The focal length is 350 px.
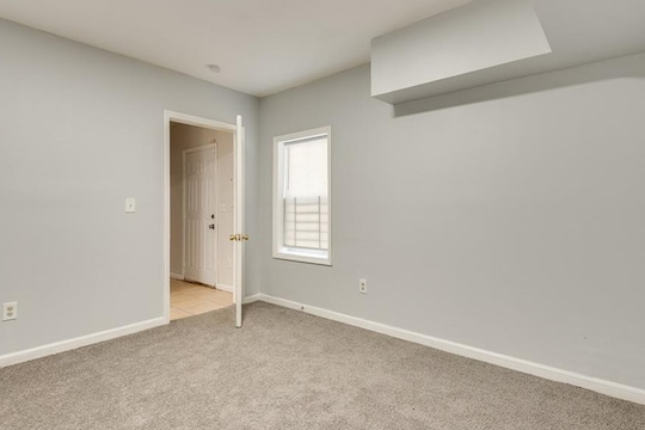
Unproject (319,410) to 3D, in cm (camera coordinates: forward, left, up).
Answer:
(206, 1, -112)

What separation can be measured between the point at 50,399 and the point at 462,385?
8.42 ft

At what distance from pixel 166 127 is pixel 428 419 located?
333 cm

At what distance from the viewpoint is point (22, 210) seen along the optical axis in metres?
2.69

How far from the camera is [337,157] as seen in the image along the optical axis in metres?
3.61

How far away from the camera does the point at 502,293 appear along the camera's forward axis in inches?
101

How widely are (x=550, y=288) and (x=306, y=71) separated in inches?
113

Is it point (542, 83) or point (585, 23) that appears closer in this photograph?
point (585, 23)

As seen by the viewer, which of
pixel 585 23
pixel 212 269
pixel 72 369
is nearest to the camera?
pixel 585 23

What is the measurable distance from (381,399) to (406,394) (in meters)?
0.17

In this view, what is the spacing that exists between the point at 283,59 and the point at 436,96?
1459mm

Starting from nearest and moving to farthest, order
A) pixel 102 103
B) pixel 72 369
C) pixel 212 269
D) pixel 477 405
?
pixel 477 405
pixel 72 369
pixel 102 103
pixel 212 269

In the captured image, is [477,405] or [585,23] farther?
[477,405]

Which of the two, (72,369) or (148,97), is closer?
(72,369)

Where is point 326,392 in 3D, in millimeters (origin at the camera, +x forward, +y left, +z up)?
(2248, -29, -1115)

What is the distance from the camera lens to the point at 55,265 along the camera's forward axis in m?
2.86

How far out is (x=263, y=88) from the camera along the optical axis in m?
4.09

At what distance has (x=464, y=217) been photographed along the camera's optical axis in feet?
9.03

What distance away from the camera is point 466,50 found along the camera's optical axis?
234cm

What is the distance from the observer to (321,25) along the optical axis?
8.63 feet

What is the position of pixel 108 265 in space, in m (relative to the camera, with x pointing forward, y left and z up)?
(3.15, 1.90, -0.44)

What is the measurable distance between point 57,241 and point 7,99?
1121 mm

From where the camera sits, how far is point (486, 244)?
8.66ft
